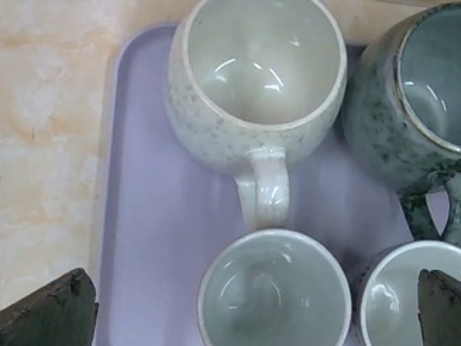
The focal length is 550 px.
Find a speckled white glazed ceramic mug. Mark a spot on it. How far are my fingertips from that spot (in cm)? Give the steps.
Where the fingertips would meet: pixel (257, 285), depth ≈ 14.9 cm
Speckled white glazed ceramic mug: pixel (257, 64), depth ≈ 33.5 cm
Forward = object depth − fingertip depth = 33.5 − 14.9 = 18.6 cm
Right of the fingertips ≈ 0.1 cm
Down from the fingertips ≈ -11.0 cm
Distance = √(forward² + right² + down²) = √(18.6² + 0.1² + (-11.0)²) = 21.6 cm
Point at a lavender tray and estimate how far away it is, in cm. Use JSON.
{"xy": [172, 212], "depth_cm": 32.8}
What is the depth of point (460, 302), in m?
0.119
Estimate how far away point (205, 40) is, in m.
0.288
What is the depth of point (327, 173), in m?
0.345
